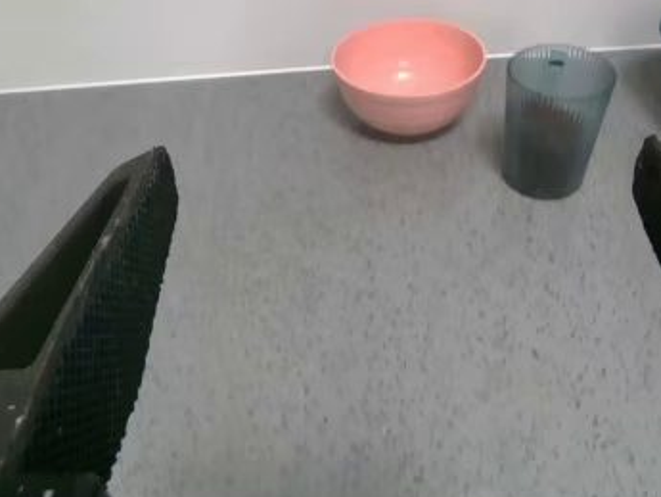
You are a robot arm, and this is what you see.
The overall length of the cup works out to 13.4 centimetres.
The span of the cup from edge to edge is 7.4 centimetres.
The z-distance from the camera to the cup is 47.8 centimetres.
